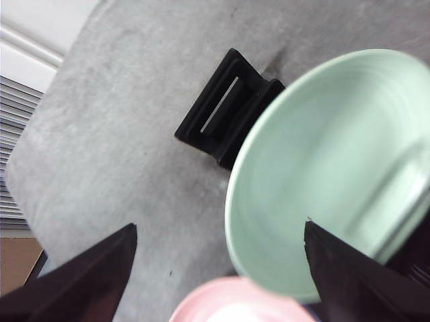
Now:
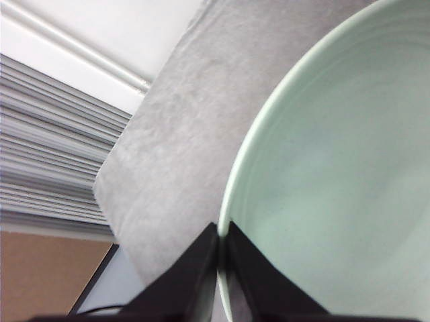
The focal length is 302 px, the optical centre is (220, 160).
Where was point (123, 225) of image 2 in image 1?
[38, 214]
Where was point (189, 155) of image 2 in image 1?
[105, 132]
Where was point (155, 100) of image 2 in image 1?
[68, 75]
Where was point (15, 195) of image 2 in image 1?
out of view
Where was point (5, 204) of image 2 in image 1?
out of view
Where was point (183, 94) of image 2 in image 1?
[96, 67]
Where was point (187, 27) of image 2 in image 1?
out of view
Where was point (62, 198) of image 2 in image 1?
out of view
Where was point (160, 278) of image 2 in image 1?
on the gripper
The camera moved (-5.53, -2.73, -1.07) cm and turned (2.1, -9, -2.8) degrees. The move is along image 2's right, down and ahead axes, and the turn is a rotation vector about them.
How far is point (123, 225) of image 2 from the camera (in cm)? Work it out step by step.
Match in image 1: (38, 214)
Lens distortion: small
With the camera's turn undone = (38, 214) rotated by (-2.1, 9, 2.8) degrees = (94, 214)
Shift in x = 94 - 123 = -29 px
Pixels from centre = 94 - 220 = -126 px
Depth = (focal length * move right - pixels from centre * move ahead) / shift = (302 * (-5.53) - (-126) * (-1.07)) / (-29) = (-1670.06 - 134.82) / (-29) = -1804.88 / (-29) = 62.2 cm
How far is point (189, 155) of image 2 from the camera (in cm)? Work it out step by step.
Match in image 1: (105, 132)
Lens distortion: small
With the camera's turn undone = (105, 132) rotated by (-2.1, 9, 2.8) degrees = (158, 140)
Shift in x = 158 - 189 = -31 px
Pixels from centre = 158 - 220 = -62 px
Depth = (focal length * move right - pixels from centre * move ahead) / shift = (302 * (-5.53) - (-62) * (-1.07)) / (-31) = (-1670.06 - 66.34) / (-31) = -1736.4 / (-31) = 56.0 cm
